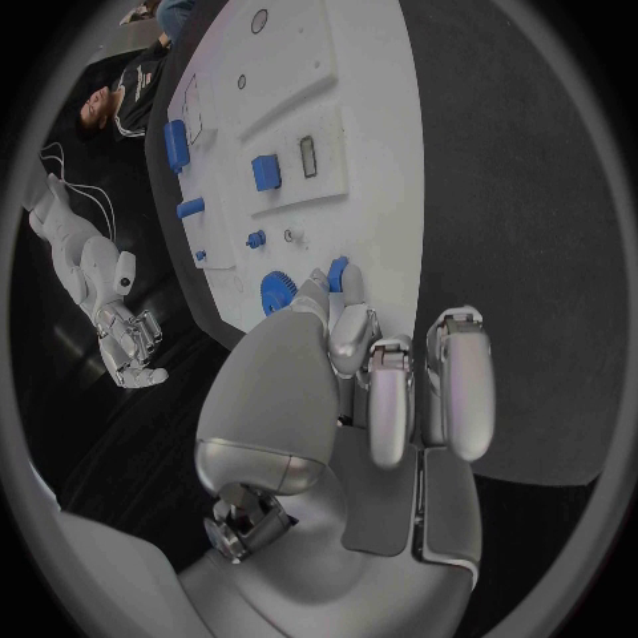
Can you tell me which is farther away, point (215, 136) or point (375, 212)?
point (215, 136)
Give an estimate of the distance between point (287, 166) and point (402, 218). In cm, please. Leave out the unit.
9.1
Need to know the nearer one: point (402, 218) or point (294, 197).
point (402, 218)
Tell me the distance between the camera and point (348, 238). In cm, please. Leave out the unit.
13.2
